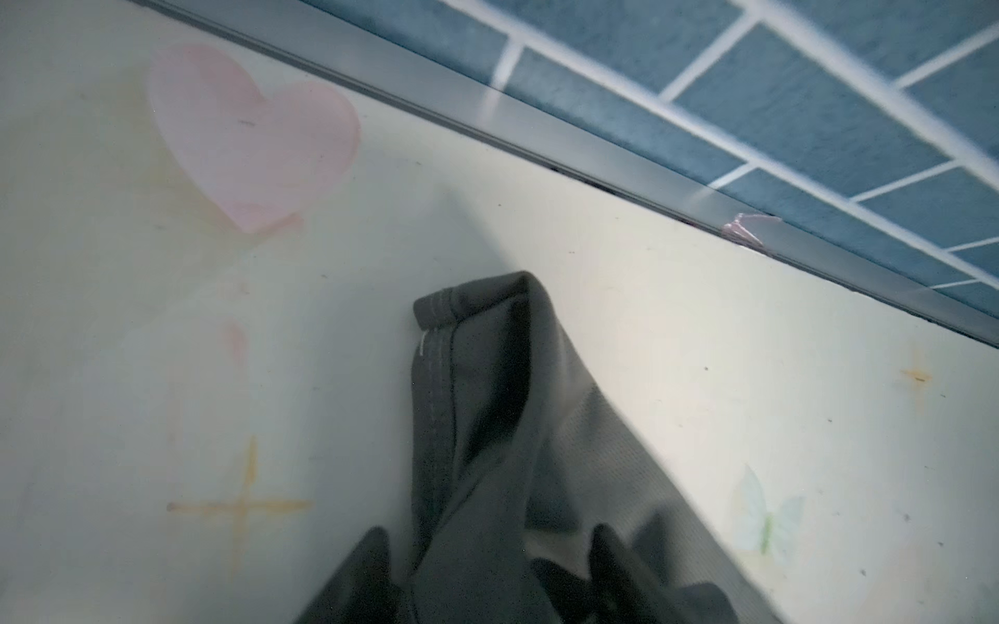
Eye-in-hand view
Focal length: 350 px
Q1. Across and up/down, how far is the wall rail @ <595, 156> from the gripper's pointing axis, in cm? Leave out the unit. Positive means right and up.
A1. (5.2, 8.6)

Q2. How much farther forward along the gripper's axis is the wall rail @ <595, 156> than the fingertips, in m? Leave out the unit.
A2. 0.115

